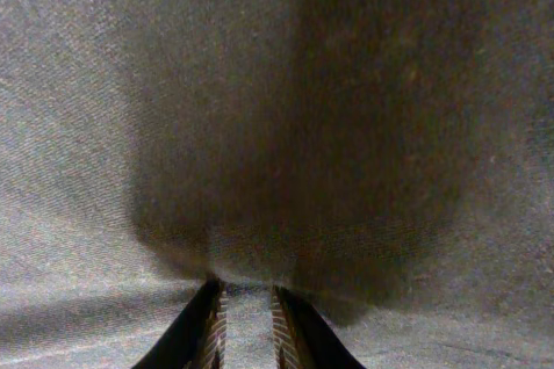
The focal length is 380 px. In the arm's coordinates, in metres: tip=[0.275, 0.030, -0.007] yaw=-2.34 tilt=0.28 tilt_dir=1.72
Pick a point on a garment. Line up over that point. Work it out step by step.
Garment: pixel (315, 124)
Where the gripper would land: (249, 295)
Gap right in the image ≈ 0.011 m
Gap up in the image ≈ 0.050 m
Image right, in the arm's axes = (cos(yaw), sin(yaw)) = (cos(-2.34), sin(-2.34)) = (-0.696, -0.718)
Image up, in the arm's axes = (-sin(yaw), cos(yaw)) = (0.718, -0.696)
Move = gap right * image right + gap up * image up = 0.011 * (-0.696, -0.718) + 0.050 * (0.718, -0.696) = (0.028, -0.043) m
New position = tip + move = (0.275, 0.030) + (0.028, -0.043) = (0.303, -0.013) m
Length of the move = sqrt(0.028^2 + (-0.043)^2) = 0.051 m
Lined up before the move (within 0.02 m)? 0.051 >= 0.02, so no
